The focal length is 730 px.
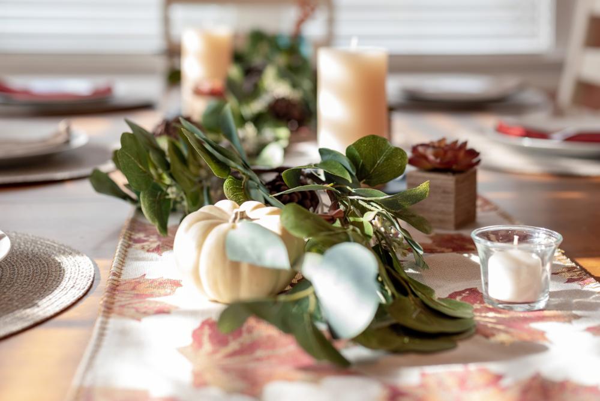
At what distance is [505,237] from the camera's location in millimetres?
595

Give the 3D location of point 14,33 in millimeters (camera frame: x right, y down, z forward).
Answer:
(-1193, -695, 3033)

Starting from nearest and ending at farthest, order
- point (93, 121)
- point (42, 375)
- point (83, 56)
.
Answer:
point (42, 375), point (93, 121), point (83, 56)

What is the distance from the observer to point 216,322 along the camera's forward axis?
1.61 feet

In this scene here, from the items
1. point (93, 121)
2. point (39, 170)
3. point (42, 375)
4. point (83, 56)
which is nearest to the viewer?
point (42, 375)

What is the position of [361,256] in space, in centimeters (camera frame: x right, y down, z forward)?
(4, 3, 45)

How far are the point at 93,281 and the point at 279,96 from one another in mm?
847

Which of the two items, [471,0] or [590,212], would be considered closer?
[590,212]

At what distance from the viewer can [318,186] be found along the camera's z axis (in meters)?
0.56

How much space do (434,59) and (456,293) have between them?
2.70 meters

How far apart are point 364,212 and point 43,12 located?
2.80m

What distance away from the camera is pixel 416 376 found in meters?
0.44

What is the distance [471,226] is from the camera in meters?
0.82

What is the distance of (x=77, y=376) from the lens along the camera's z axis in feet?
1.44

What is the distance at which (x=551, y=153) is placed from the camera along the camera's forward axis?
3.90 feet

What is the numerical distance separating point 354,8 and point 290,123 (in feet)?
6.43

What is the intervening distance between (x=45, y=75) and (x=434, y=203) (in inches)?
97.2

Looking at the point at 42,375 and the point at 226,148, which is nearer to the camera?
the point at 42,375

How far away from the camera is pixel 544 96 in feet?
6.39

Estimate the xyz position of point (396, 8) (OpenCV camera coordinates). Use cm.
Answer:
(43, -85, 323)

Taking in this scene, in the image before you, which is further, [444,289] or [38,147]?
[38,147]

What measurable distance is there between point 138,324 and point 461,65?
2849 millimetres

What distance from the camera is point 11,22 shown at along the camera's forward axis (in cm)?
303
